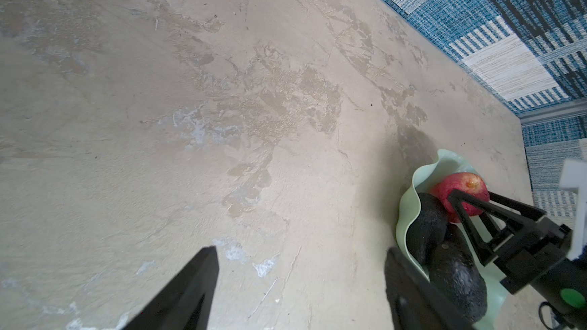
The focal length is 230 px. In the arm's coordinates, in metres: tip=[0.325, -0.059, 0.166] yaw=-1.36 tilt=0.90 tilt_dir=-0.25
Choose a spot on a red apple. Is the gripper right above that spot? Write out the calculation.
Red apple: at (465, 181)
Where the gripper would land: (220, 234)
Gap right in the picture ≈ 0.299 m
Gap up in the picture ≈ 0.053 m
Picture right, in the arm's axes = (cos(yaw), sin(yaw)) = (cos(-1.36), sin(-1.36)) = (0.209, -0.978)
Picture up, in the arm's axes = (-sin(yaw), cos(yaw)) = (0.978, 0.209)
Move = gap right * picture right + gap up * picture up = 0.299 * (0.209, -0.978) + 0.053 * (0.978, 0.209) = (0.114, -0.281) m
Target = tip + move = (0.325, -0.059) + (0.114, -0.281) = (0.439, -0.340) m
Distance to move = sqrt(0.114^2 + (-0.281)^2) = 0.303 m
Lined up (within 0.02 m)? 0.303 >= 0.02, so no
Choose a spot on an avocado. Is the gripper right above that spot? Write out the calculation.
Avocado: at (454, 274)
Where the gripper would land: (220, 234)
Gap right in the picture ≈ 0.246 m
Gap up in the picture ≈ -0.045 m
Picture right, in the arm's axes = (cos(yaw), sin(yaw)) = (cos(-1.36), sin(-1.36)) = (0.209, -0.978)
Picture up, in the arm's axes = (-sin(yaw), cos(yaw)) = (0.978, 0.209)
Move = gap right * picture right + gap up * picture up = 0.246 * (0.209, -0.978) + (-0.045) * (0.978, 0.209) = (0.007, -0.250) m
Target = tip + move = (0.325, -0.059) + (0.007, -0.250) = (0.332, -0.309) m
Distance to move = sqrt(0.007^2 + (-0.250)^2) = 0.250 m
Lined up (within 0.02 m)? 0.250 >= 0.02, so no
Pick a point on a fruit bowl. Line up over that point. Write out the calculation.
Fruit bowl: at (449, 164)
Where the gripper would land: (220, 234)
Gap right in the picture ≈ 0.324 m
Gap up in the picture ≈ 0.081 m
Picture right, in the arm's axes = (cos(yaw), sin(yaw)) = (cos(-1.36), sin(-1.36)) = (0.209, -0.978)
Picture up, in the arm's axes = (-sin(yaw), cos(yaw)) = (0.978, 0.209)
Move = gap right * picture right + gap up * picture up = 0.324 * (0.209, -0.978) + 0.081 * (0.978, 0.209) = (0.147, -0.300) m
Target = tip + move = (0.325, -0.059) + (0.147, -0.300) = (0.472, -0.359) m
Distance to move = sqrt(0.147^2 + (-0.300)^2) = 0.334 m
Lined up before moving (within 0.02 m)? 0.334 >= 0.02, so no
